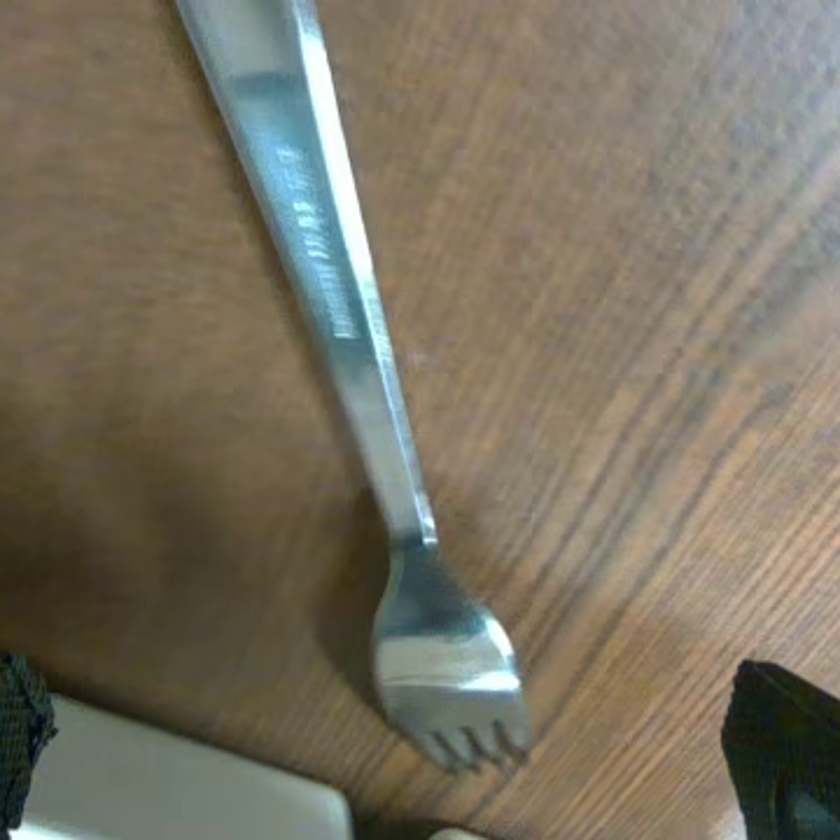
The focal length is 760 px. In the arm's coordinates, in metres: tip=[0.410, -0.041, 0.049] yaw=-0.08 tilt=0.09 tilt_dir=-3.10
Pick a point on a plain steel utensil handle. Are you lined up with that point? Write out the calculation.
Plain steel utensil handle: pixel (255, 36)
Where the gripper would land: (403, 474)
Offset right in the image ≈ -0.024 m
Offset up in the image ≈ 0.075 m
Image right, in the arm's axes = (cos(yaw), sin(yaw)) = (cos(-0.08), sin(-0.08)) = (0.997, -0.080)
Image up, in the arm's axes = (-sin(yaw), cos(yaw)) = (0.080, 0.997)
Move = offset right * image right + offset up * image up = -0.024 * (0.997, -0.080) + 0.075 * (0.080, 0.997) = (-0.018, 0.077) m
Target = tip + move = (0.410, -0.041) + (-0.018, 0.077) = (0.392, 0.036) m
Distance to move = sqrt((-0.018)^2 + 0.077^2) = 0.079 m
Lined up (within 0.02 m)? 0.079 >= 0.02, so no
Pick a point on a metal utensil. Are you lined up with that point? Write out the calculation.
Metal utensil: pixel (442, 649)
Where the gripper would land: (403, 474)
Offset right in the image ≈ 0.009 m
Offset up in the image ≈ -0.038 m
Image right, in the arm's axes = (cos(yaw), sin(yaw)) = (cos(-0.08), sin(-0.08)) = (0.997, -0.080)
Image up, in the arm's axes = (-sin(yaw), cos(yaw)) = (0.080, 0.997)
Move = offset right * image right + offset up * image up = 0.009 * (0.997, -0.080) + (-0.038) * (0.080, 0.997) = (0.006, -0.039) m
Target = tip + move = (0.410, -0.041) + (0.006, -0.039) = (0.416, -0.080) m
Distance to move = sqrt(0.006^2 + (-0.039)^2) = 0.039 m
Lined up (within 0.02 m)? 0.039 >= 0.02, so no
